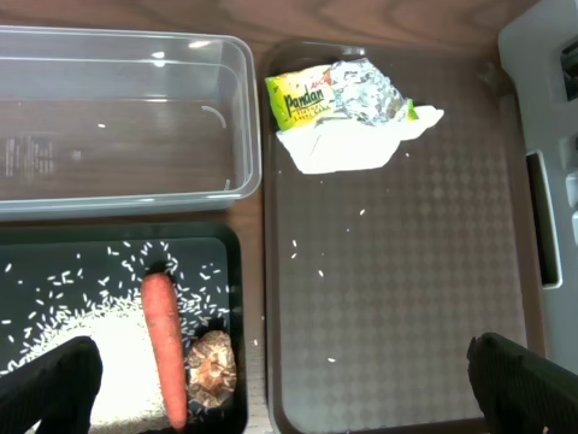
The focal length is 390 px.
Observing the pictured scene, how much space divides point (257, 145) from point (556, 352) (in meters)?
0.382

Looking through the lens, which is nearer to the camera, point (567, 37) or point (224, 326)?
point (224, 326)

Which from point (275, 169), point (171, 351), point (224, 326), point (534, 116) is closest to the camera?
point (171, 351)

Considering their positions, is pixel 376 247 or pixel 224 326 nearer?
pixel 224 326

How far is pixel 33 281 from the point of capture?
0.336 m

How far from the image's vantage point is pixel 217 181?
0.384m

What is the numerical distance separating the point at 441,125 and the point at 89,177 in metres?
0.373

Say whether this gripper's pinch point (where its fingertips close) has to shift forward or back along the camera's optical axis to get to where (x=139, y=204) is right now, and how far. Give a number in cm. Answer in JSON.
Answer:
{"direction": "forward", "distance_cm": 19.0}

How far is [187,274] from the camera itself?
1.189ft

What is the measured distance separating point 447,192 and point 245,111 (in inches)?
9.70

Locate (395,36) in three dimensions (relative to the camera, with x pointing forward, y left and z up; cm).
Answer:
(45.5, -12.4, 21.0)

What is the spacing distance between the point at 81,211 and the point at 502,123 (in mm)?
457

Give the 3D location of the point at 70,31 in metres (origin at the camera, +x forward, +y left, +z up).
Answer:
(0.288, 0.163, 0.138)

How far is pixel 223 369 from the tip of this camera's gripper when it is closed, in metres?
0.266

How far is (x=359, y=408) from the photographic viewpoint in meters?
0.374

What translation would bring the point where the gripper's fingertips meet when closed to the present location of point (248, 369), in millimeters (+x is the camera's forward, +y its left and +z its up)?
(263, 35, -106)

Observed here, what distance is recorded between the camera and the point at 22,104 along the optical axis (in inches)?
14.04

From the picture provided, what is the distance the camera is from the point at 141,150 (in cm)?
37.3

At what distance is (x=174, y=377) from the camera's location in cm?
32.8

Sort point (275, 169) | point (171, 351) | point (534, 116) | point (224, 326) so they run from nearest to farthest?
point (171, 351)
point (224, 326)
point (275, 169)
point (534, 116)

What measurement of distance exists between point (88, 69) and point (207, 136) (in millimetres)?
117

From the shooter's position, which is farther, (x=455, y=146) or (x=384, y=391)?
(x=455, y=146)

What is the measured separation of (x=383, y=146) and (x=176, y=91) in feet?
0.702

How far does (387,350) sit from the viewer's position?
0.388 m

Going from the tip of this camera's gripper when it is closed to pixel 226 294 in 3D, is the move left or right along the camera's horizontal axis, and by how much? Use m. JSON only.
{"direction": "left", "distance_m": 0.057}

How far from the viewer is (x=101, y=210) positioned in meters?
0.317

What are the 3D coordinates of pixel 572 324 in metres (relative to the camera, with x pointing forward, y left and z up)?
(0.396, -0.288, -0.110)
